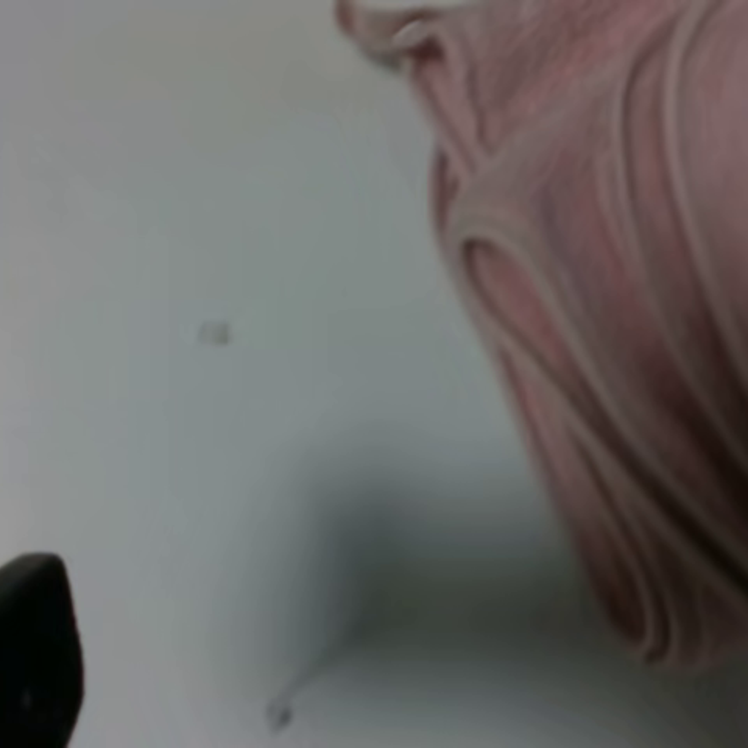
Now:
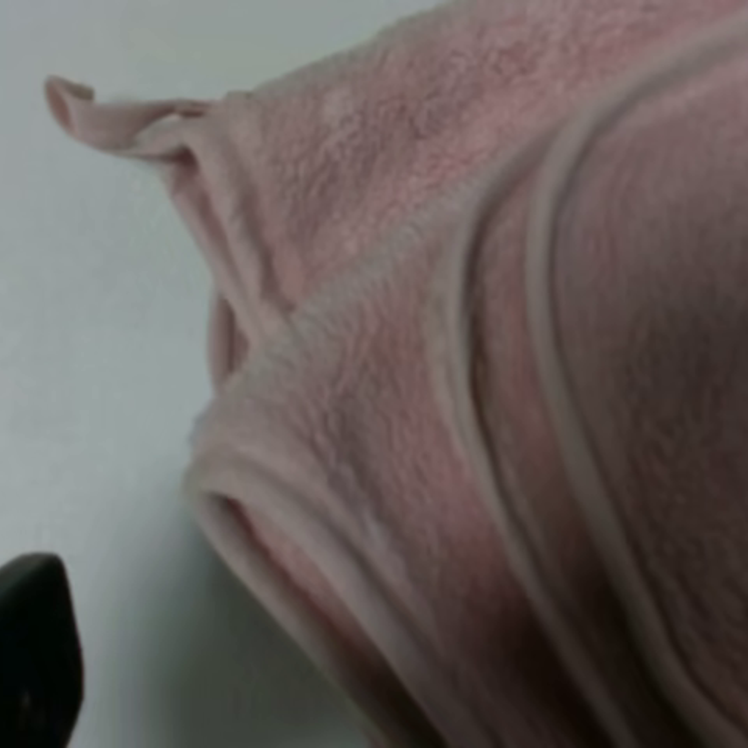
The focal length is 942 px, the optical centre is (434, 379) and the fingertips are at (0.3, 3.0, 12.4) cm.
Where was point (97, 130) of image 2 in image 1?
[370, 30]
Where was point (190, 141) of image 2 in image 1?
[438, 30]
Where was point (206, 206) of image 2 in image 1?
[430, 90]
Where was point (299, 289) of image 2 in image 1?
[498, 138]
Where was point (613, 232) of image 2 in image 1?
[717, 80]
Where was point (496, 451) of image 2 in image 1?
[641, 227]
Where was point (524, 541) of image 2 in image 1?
[656, 292]
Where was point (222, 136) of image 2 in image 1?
[458, 26]
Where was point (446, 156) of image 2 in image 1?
[593, 50]
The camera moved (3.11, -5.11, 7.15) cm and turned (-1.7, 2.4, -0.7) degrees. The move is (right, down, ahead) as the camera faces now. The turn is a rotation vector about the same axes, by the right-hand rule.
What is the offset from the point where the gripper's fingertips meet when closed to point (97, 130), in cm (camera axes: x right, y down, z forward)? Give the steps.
In image 1: (370, 30)
Lens distortion: small
With the camera's turn undone = (370, 30) rotated by (1.7, -2.4, 0.7) degrees = (334, -5)
Disparity in x = 334 - 97 = 237 px
Pixels from centre = 334 - 434 = -100 px
Depth = (focal length · move right - pixels from centre · move ahead) / disparity = (942 · 3.11 - (-100) · 7.15) / 237 = (2929.62 - (-715)) / 237 = 3644.62 / 237 = 15.4 cm
Right of the camera = (x - centre x) · depth / focal length = (97 - 434) · 15.4 / 942 = -5.5 cm
Down from the camera = (y - centre y) · depth / focal length = (130 - 379) · 15.4 / 942 = -4.1 cm
From the fingertips = (right, down, depth) - fingertips = (-5.5, -4.1, 15.4) - (0.3, 3.0, 12.4) = (-5.8, -7.1, 3.0) cm
Between the fingers? no
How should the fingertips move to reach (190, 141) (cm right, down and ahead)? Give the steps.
In image 1: (438, 30)
Lens distortion: small
With the camera's turn undone = (438, 30) rotated by (1.7, -2.4, 0.7) degrees = (403, -3)
Disparity in x = 403 - 190 = 213 px
Pixels from centre = 403 - 434 = -31 px
Depth = (focal length · move right - pixels from centre · move ahead) / disparity = (942 · 3.11 - (-31) · 7.15) / 213 = (2929.62 - (-221.65)) / 213 = 3151.27 / 213 = 14.8 cm
Right of the camera = (x - centre x) · depth / focal length = (190 - 434) · 14.8 / 942 = -3.8 cm
Down from the camera = (y - centre y) · depth / focal length = (141 - 379) · 14.8 / 942 = -3.7 cm
From the fingertips = (right, down, depth) - fingertips = (-3.8, -3.7, 14.8) - (0.3, 3.0, 12.4) = (-4.1, -6.7, 2.4) cm
Between the fingers? no
